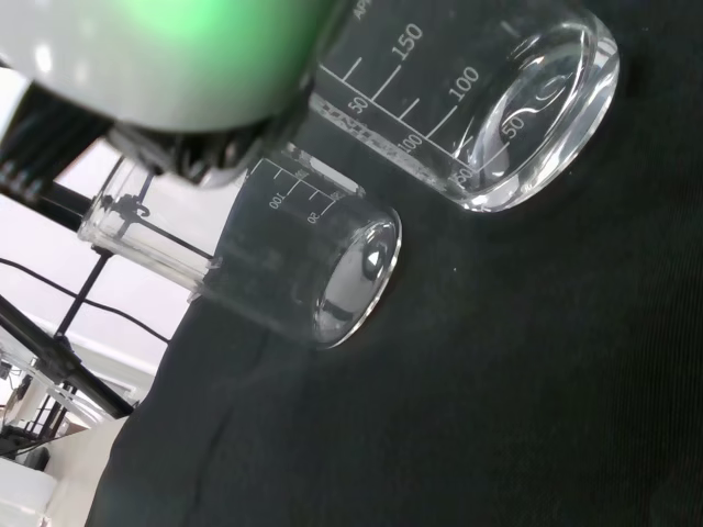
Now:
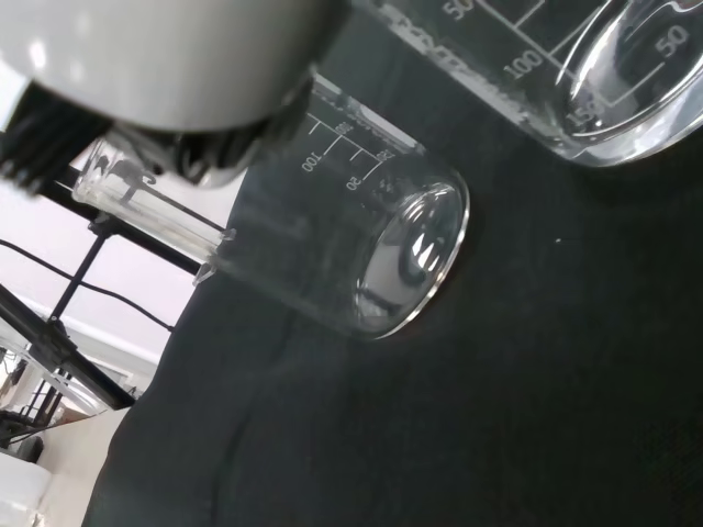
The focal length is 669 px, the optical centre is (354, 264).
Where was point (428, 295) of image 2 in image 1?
[367, 313]
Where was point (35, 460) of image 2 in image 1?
[42, 468]
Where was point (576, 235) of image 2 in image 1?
[466, 266]
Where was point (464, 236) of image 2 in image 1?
[395, 263]
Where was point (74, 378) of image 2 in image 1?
[78, 391]
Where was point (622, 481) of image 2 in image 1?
[471, 447]
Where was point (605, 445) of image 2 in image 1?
[464, 422]
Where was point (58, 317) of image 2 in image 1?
[64, 333]
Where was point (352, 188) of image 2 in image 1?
[312, 221]
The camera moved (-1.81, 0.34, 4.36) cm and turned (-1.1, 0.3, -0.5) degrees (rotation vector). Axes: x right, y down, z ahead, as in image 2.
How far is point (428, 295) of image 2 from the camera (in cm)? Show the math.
In image 1: (367, 313)
Lens distortion: small
Corrected for the turn = (367, 313) rotated by (1.1, -0.3, 0.5) degrees = (363, 300)
Disparity in x = 363 - 428 = -65 px
Pixels from centre = 363 - 354 = 9 px
Depth = (focal length * move right - pixels from centre * move ahead) / disparity = (669 * (-1.81) - 9 * 4.36) / (-65) = (-1210.89 - 39.24) / (-65) = -1250.13 / (-65) = 19.2 cm
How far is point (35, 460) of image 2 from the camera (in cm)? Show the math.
In image 1: (42, 468)
Lens distortion: small
Corrected for the turn = (42, 468) rotated by (1.1, -0.3, 0.5) degrees = (38, 452)
Disparity in y = 452 - 460 = -8 px, too small to triangulate
Depth by eye ≈ 87.9 cm
